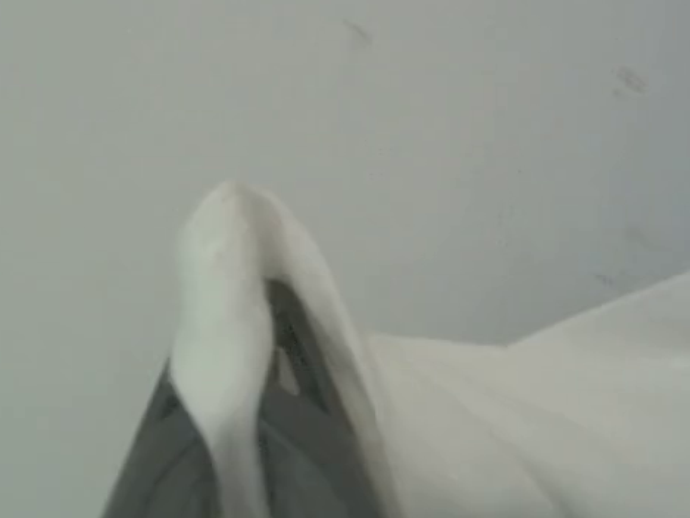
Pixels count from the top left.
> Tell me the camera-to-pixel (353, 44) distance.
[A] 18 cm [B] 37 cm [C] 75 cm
B
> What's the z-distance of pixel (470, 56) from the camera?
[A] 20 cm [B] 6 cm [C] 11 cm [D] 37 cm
D
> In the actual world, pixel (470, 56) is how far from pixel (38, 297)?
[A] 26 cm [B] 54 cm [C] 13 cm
A
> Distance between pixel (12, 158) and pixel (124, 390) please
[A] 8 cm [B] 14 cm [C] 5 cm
B
